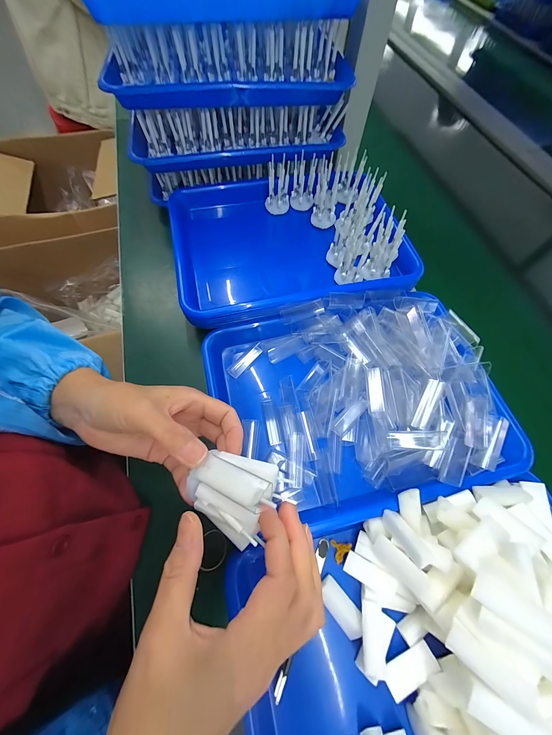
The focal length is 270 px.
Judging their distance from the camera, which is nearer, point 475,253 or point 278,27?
point 278,27

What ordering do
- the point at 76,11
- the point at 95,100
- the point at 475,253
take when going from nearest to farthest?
the point at 76,11 < the point at 95,100 < the point at 475,253

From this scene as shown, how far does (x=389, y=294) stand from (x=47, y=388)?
38.9 cm

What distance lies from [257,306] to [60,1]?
123.8 cm

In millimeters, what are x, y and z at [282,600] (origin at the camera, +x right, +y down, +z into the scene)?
(4, 134, 153)

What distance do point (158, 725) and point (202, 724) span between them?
2.1 cm

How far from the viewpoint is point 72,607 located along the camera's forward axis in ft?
0.622

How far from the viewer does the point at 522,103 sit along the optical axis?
3.047ft

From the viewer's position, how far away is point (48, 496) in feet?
0.610

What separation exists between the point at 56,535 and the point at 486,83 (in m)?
1.866

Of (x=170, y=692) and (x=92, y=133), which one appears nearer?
(x=170, y=692)

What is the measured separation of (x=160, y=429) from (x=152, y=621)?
0.354 feet

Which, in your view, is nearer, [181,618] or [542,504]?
[181,618]

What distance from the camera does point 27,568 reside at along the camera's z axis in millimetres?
167

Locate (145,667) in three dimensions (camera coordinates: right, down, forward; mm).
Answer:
(-67, 156, 138)

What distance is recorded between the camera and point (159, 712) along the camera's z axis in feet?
0.423

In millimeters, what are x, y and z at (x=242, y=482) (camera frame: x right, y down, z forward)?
(-22, 77, 176)

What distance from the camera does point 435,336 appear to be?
1.112ft

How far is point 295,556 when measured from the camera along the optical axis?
0.581 feet

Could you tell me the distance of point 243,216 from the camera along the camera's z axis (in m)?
0.460

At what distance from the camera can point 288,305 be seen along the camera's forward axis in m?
0.342

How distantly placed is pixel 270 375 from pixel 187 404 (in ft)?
0.452

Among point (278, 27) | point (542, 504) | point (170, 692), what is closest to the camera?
point (170, 692)
